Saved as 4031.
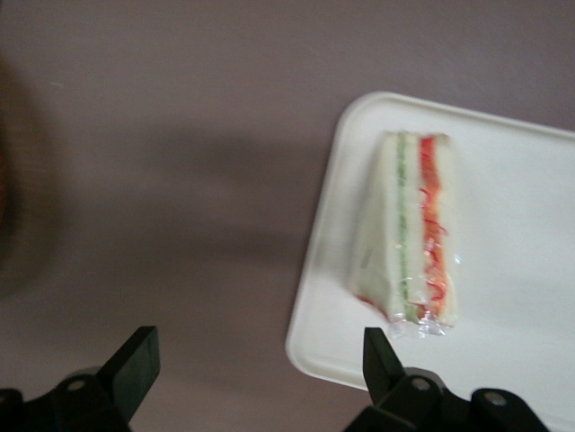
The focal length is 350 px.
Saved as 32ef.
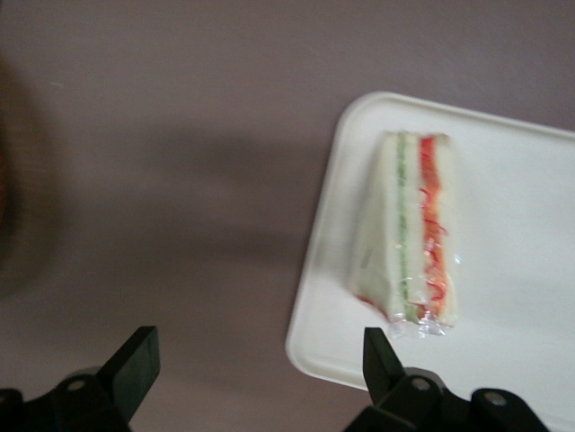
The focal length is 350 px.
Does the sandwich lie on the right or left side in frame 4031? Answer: right
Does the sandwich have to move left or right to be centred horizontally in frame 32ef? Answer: left
